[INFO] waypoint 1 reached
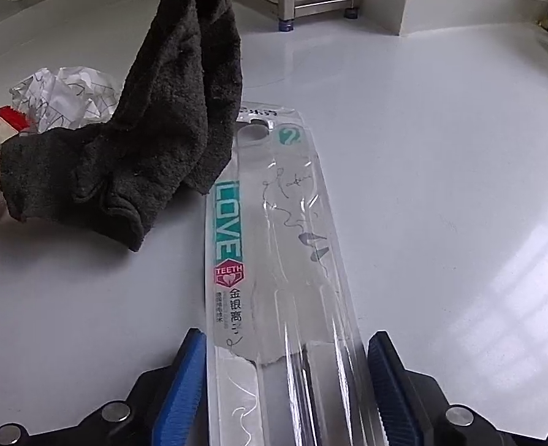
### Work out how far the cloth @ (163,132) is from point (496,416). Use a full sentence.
Going straight from the cloth @ (163,132) to point (496,416) covers 6.1 inches.

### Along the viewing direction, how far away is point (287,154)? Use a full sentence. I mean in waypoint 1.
The image puts point (287,154) at a depth of 7.1 inches.

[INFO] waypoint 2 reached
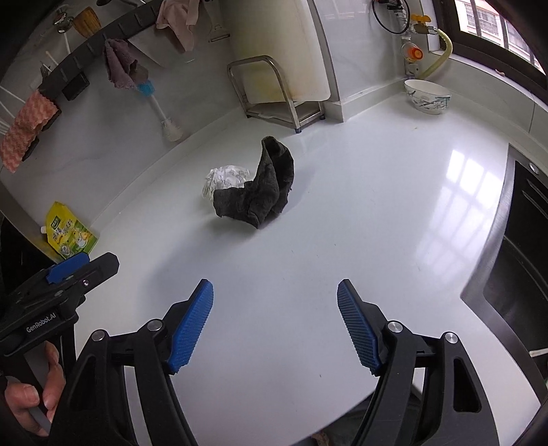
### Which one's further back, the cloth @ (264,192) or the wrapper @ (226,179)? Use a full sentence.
For the cloth @ (264,192) versus the wrapper @ (226,179), the deeper object is the wrapper.

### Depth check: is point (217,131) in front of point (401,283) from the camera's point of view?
No.

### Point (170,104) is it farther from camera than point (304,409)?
Yes.

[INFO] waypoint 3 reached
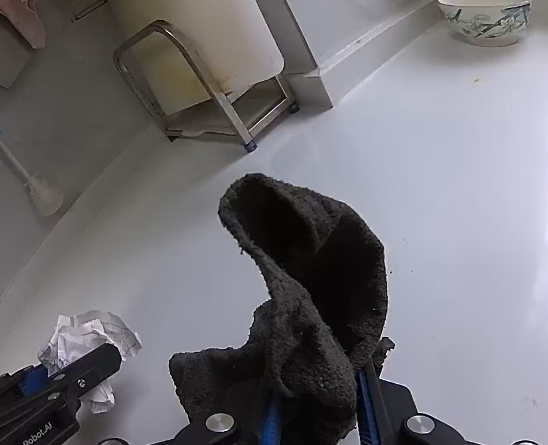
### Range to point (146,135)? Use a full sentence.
The distance from the camera to point (146,135) comes out to 19.8 inches.

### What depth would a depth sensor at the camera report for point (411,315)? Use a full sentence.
The image puts point (411,315) at a depth of 6.6 inches.

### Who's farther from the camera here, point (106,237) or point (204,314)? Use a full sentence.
Between point (106,237) and point (204,314), the one lying at greater depth is point (106,237).

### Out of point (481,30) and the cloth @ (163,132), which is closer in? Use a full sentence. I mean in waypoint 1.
Between point (481,30) and the cloth @ (163,132), the lens is nearest to the cloth @ (163,132).

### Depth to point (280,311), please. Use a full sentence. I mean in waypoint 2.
Point (280,311) lies at roughly 7.8 inches from the camera.

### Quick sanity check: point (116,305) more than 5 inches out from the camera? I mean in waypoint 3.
Yes.

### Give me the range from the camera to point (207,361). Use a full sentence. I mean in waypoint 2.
Along the camera's viewing axis, point (207,361) is 7.3 inches out.

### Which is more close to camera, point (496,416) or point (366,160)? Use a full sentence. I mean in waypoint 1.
Comparing point (496,416) and point (366,160), the smaller distance from the camera belongs to point (496,416).

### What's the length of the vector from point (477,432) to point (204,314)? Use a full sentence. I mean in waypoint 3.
The straight-line distance between point (477,432) and point (204,314) is 7.3 inches.

